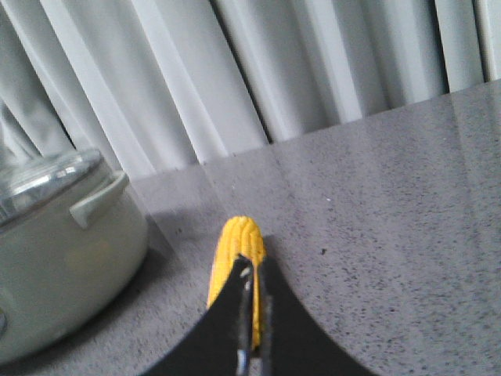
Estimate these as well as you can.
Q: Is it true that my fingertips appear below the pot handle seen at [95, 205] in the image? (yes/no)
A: yes
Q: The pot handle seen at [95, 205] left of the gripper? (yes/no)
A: yes
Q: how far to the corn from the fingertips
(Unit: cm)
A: 23.8
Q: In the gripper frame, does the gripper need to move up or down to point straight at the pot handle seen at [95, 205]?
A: down
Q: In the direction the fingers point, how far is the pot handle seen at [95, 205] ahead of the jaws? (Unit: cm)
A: 23.6
